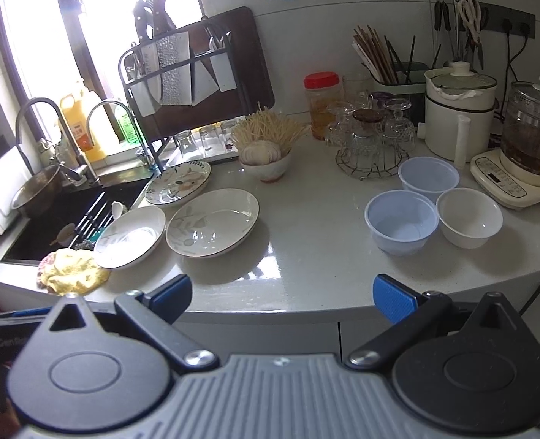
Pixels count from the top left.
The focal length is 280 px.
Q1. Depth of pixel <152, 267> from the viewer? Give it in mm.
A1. around 500 mm

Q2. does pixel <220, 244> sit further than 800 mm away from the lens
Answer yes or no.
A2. no

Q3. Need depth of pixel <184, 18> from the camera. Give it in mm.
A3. around 644 mm

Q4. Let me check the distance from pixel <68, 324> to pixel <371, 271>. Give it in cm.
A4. around 38.9 cm

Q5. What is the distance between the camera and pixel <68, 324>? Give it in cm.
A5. around 6.9 cm

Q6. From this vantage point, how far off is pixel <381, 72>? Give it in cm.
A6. around 58.0 cm

